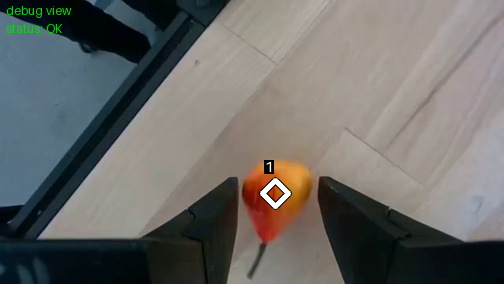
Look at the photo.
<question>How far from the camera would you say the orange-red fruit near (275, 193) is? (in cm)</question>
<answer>10.0</answer>
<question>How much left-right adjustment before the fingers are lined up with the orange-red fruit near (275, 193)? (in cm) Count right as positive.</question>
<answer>-0.2</answer>
